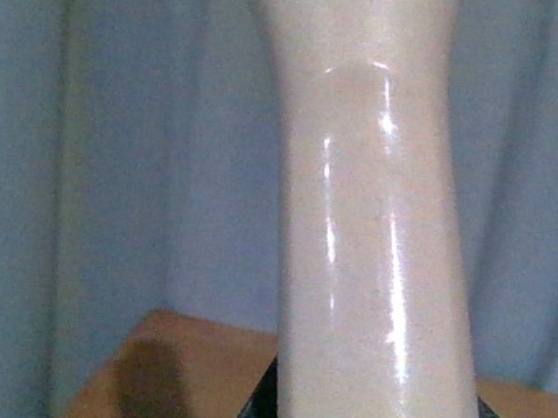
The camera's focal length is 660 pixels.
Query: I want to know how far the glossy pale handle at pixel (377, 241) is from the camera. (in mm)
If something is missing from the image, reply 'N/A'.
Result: 74 mm
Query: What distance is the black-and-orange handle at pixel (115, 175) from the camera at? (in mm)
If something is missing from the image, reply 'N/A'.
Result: N/A
